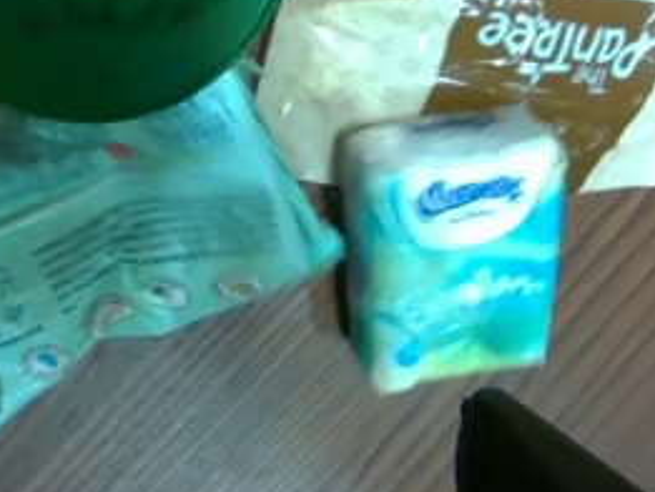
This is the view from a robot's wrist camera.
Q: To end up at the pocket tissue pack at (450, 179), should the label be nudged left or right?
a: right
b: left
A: b: left
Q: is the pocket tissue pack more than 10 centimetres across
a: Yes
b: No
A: b: No
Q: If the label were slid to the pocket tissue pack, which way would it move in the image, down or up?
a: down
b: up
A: a: down
